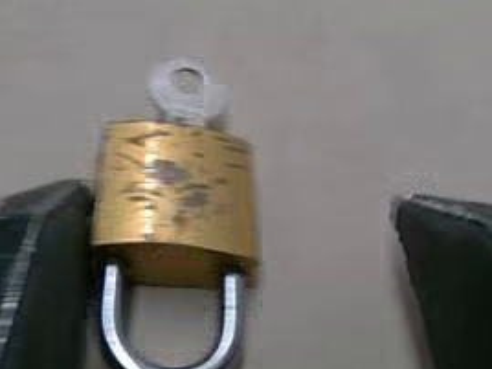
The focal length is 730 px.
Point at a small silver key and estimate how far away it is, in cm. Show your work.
Pixel: (182, 90)
Endpoints: (147, 86), (229, 97)
Apparent size = √((229 - 147)² + (97 - 86)²) = 83 px
Real size ≈ 1.5 cm
Distance from the camera = focal length × real size / apparent size = 730 × 1.5 / 83 = 13.2 cm
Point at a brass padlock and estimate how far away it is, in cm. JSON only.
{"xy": [175, 193], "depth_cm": 10.4}
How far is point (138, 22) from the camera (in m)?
0.144
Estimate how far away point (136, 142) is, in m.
0.111
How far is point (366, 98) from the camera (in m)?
0.137
